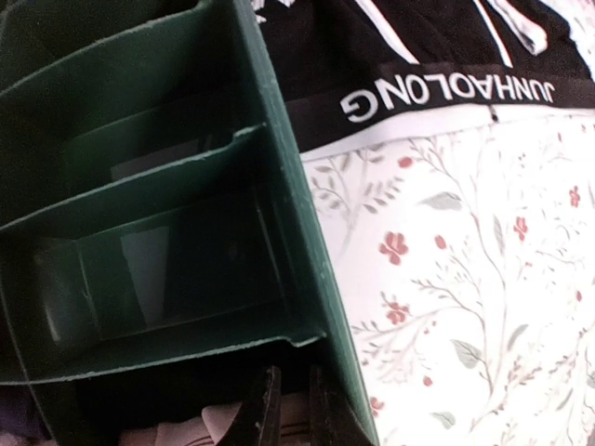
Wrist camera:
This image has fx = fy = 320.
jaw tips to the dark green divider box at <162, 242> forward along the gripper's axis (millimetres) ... 63
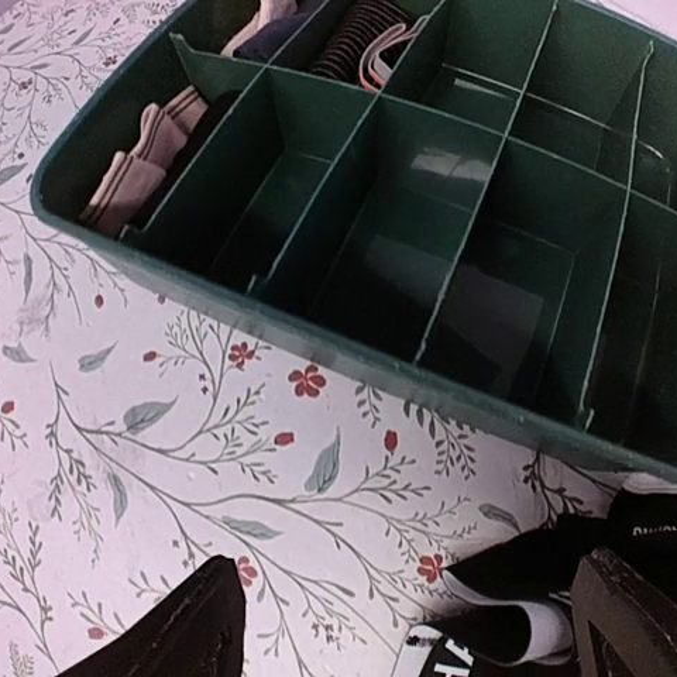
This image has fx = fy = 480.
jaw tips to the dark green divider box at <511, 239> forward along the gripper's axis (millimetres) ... 185
